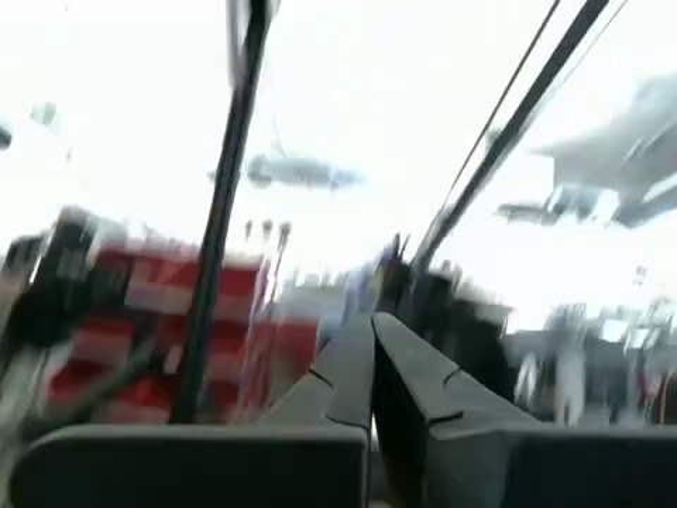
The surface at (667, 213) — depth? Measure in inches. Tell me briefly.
The camera sees the surface at (667, 213) at a depth of 157.7 inches.

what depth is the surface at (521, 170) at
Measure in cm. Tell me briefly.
The surface at (521, 170) sits 370.3 centimetres from the camera.

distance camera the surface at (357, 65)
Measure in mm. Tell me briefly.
From where the picture was taken, the surface at (357, 65) is about 2937 millimetres away.

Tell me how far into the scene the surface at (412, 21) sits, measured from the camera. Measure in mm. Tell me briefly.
Measured from the camera, the surface at (412, 21) is 2571 millimetres away.

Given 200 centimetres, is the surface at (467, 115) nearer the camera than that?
No

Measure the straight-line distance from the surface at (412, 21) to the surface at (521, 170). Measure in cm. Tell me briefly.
The Euclidean distance from the surface at (412, 21) to the surface at (521, 170) measures 166.3 centimetres.

